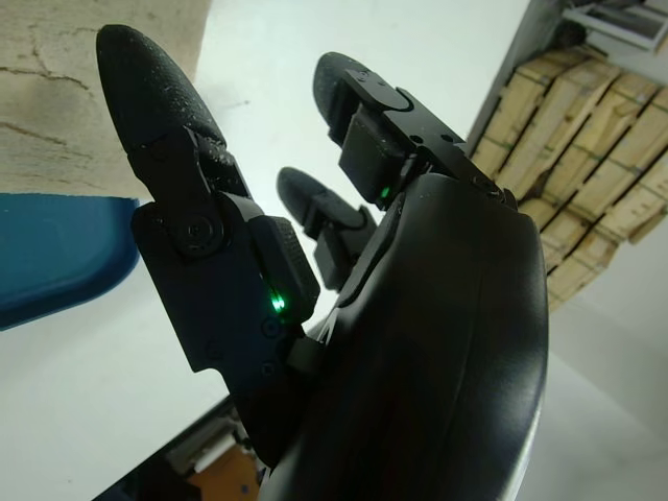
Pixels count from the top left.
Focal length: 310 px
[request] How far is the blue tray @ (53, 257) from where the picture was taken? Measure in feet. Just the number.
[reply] 0.5
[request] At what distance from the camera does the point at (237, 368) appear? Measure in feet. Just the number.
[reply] 0.2
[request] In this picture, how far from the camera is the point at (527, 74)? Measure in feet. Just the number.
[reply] 7.5
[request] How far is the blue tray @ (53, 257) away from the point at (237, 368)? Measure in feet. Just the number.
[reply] 0.5
